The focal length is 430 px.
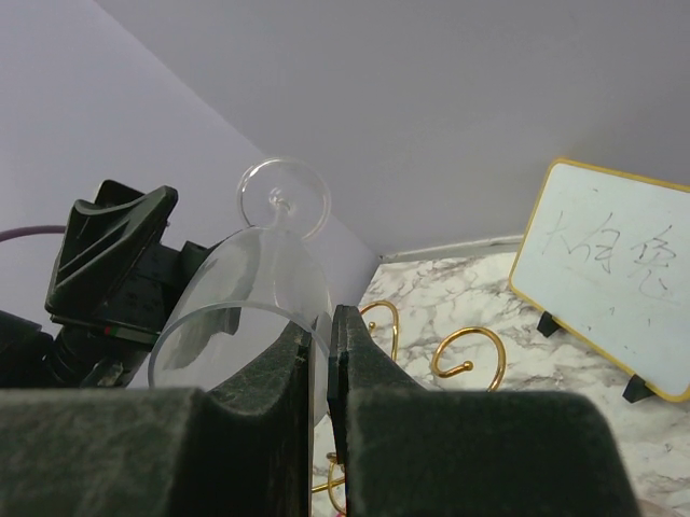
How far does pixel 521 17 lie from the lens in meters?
0.48

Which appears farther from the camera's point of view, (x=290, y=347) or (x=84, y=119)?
(x=84, y=119)

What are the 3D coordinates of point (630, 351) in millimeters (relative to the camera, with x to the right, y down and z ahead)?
(324, 105, 481)

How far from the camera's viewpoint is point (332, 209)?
3.372 ft

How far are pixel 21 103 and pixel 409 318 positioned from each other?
0.78 m

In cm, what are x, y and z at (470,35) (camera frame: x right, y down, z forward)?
(15.3, -27.9, 52.1)

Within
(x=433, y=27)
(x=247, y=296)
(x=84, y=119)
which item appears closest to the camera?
(x=247, y=296)

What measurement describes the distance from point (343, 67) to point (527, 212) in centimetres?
39.4

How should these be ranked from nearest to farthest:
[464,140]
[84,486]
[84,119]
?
1. [84,486]
2. [464,140]
3. [84,119]

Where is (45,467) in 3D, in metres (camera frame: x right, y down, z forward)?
(-0.022, 0.015, 0.030)

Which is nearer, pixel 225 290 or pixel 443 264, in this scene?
pixel 225 290

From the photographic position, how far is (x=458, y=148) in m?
0.69

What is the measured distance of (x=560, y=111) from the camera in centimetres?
54.9

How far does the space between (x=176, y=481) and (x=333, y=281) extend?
100.6 centimetres

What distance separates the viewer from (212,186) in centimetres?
87.3

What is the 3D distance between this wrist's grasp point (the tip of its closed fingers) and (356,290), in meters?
0.92

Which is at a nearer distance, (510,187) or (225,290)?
(225,290)

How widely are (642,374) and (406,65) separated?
1.603 feet

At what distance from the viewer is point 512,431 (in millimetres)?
32

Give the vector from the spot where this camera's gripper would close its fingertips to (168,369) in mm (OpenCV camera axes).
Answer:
(-52, 18, -11)

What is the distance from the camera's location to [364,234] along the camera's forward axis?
1.06 m

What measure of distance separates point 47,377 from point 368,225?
799 mm

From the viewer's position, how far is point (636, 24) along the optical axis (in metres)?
0.43

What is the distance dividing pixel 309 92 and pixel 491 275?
455 mm

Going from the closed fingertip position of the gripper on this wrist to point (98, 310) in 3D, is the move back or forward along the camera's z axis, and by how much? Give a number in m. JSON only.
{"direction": "forward", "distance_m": 0.077}

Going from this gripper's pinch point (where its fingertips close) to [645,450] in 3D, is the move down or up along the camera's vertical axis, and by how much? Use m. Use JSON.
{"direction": "down", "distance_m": 0.184}

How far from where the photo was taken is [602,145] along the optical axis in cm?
56.2
